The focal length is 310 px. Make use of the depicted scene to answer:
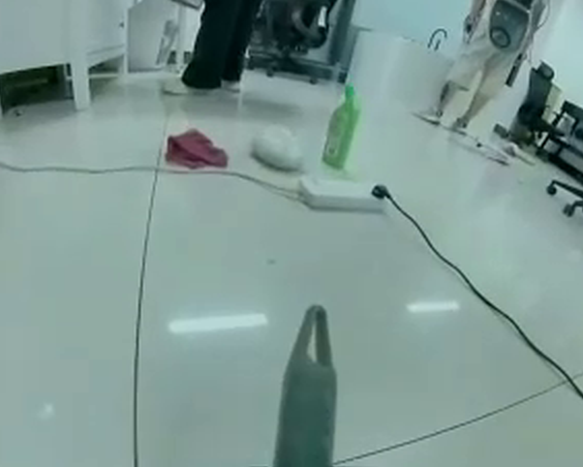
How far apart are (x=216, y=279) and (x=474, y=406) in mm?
417

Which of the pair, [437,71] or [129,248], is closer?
[129,248]

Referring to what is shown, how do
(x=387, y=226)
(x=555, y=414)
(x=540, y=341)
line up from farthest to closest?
1. (x=387, y=226)
2. (x=540, y=341)
3. (x=555, y=414)

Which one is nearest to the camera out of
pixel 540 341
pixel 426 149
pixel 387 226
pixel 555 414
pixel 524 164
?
pixel 555 414

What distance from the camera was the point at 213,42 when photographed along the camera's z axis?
5.001ft

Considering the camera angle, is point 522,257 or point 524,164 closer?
point 522,257

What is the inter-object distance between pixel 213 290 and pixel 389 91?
2.809 m

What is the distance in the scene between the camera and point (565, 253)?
3.163 ft

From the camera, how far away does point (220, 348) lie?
355 millimetres

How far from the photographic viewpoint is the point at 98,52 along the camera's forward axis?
124.7 cm

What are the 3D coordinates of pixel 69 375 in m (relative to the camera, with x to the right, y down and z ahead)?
(-0.251, 0.144, 0.279)

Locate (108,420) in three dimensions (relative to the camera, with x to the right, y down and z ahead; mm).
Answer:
(-187, 177, 247)

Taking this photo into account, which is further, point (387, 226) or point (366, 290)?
point (387, 226)

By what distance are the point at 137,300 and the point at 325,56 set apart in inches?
136.98

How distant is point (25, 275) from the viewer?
0.393 meters

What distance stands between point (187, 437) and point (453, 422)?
32.4cm

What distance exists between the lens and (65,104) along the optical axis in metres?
1.234

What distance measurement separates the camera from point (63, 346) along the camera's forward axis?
1.011 feet

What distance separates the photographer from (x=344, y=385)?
342 mm

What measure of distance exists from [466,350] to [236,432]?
0.378 meters

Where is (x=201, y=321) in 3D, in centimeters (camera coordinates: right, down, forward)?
(-11.8, 11.1, 38.6)

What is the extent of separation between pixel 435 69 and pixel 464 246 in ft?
8.247

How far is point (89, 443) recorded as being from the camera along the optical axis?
22.2 cm
